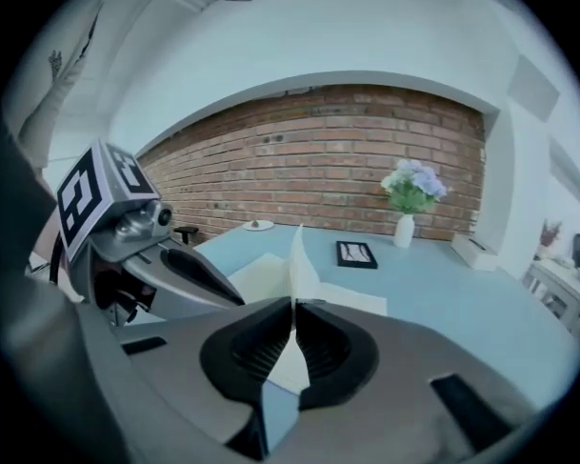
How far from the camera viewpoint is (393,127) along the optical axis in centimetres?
43.3

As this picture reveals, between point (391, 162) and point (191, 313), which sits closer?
point (191, 313)

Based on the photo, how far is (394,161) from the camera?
1.576 ft

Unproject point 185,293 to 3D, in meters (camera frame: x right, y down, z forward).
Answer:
(-0.076, 0.045, 0.087)

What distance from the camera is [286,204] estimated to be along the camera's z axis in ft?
2.32

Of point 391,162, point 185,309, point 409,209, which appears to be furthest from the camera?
point 391,162

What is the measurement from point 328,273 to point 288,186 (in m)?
0.47

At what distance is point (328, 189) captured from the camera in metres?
0.62

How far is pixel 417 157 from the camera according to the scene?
0.44 meters

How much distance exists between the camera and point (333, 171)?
58.2 centimetres

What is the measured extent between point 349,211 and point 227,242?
535mm

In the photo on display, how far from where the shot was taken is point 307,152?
0.59 meters

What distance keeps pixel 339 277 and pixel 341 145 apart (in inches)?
21.06

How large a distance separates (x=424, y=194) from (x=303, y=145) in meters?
0.52

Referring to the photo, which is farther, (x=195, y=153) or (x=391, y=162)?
(x=195, y=153)

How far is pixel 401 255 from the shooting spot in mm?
402

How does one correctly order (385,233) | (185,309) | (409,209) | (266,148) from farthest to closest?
(266,148)
(385,233)
(409,209)
(185,309)

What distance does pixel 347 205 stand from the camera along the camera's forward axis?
0.61 metres

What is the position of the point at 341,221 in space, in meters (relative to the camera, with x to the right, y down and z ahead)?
(0.238, -0.048, 0.640)

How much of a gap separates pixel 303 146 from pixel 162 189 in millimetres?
1358

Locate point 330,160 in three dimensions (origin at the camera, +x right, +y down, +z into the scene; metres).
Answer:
(0.174, -0.313, 0.573)

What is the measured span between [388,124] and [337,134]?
0.23 m

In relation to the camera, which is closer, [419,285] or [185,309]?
[185,309]
